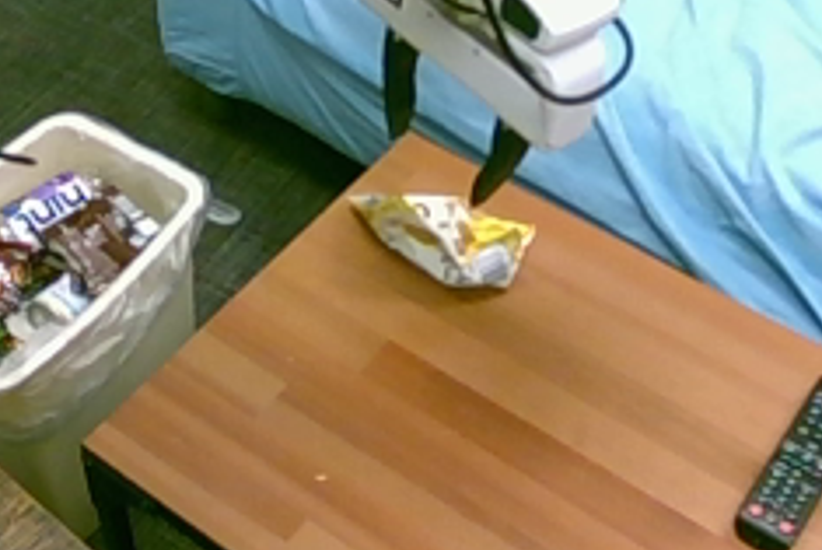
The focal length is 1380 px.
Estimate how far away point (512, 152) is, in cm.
93.9
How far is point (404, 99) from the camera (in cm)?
99.9
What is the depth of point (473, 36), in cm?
89.7
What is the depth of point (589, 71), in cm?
85.4
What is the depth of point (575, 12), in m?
0.828
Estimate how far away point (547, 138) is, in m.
0.874
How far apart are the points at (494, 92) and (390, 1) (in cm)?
10.9
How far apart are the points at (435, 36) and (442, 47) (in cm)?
0.9
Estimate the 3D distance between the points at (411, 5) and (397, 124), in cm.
11.1
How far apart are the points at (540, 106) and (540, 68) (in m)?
0.033
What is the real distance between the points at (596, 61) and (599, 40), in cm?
1.3
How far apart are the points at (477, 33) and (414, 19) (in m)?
0.060
